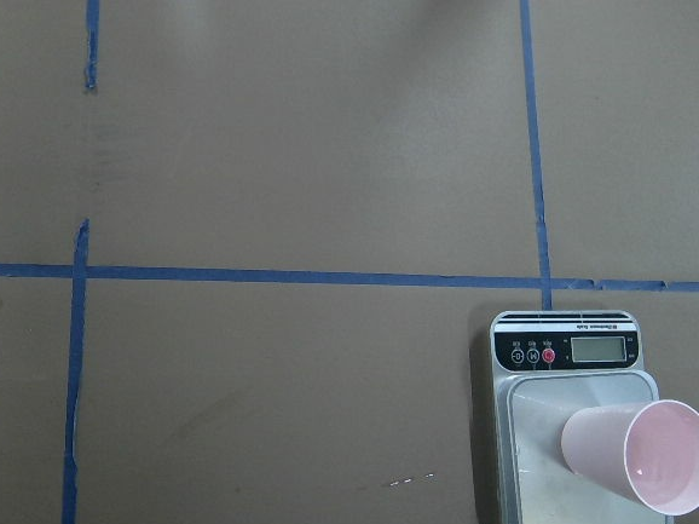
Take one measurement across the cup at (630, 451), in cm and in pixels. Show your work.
Physical span ≈ 6.3 cm
Opposite edges: (630, 404), (630, 497)
Span in pixels = 497 − 404 = 93 px
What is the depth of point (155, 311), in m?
0.44
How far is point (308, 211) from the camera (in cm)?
47.7
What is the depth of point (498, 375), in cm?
47.2
